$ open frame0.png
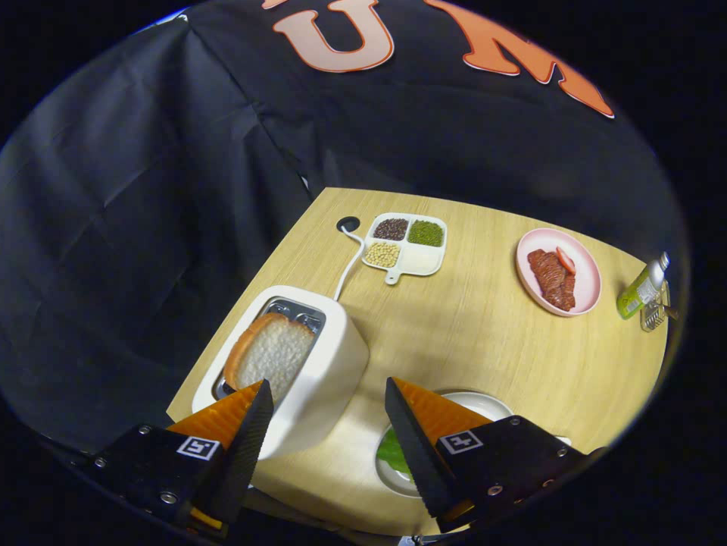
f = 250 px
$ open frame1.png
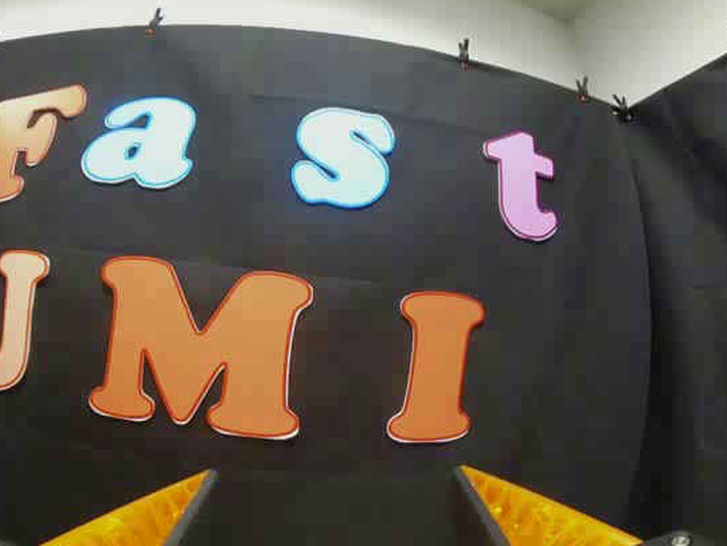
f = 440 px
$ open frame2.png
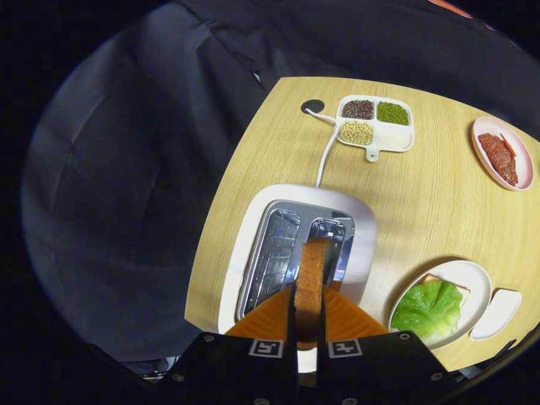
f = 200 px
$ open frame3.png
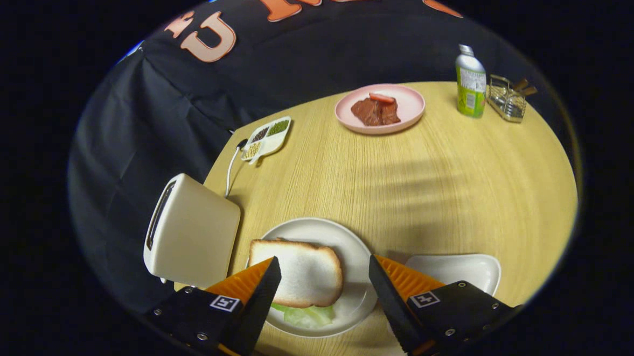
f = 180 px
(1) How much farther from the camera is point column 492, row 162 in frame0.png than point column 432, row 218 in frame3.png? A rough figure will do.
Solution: 31 cm
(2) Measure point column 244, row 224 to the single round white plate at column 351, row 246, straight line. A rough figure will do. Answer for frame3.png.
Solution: 23 cm
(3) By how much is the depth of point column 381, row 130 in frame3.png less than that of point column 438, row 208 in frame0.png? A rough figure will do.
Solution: 25 cm
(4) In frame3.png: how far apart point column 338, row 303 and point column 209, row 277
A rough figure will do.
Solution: 22 cm
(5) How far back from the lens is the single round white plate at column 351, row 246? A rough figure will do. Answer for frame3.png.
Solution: 20 cm
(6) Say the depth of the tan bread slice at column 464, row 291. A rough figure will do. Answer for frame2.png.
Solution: 17 cm
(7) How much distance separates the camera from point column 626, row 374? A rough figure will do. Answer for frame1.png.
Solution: 85 cm
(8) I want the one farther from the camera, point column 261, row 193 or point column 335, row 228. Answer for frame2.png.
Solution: point column 261, row 193
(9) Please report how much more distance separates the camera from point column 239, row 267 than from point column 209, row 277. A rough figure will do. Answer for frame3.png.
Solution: 5 cm
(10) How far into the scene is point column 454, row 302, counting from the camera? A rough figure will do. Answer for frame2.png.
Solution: 16 cm
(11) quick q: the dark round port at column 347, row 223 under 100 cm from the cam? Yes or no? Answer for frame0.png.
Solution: yes
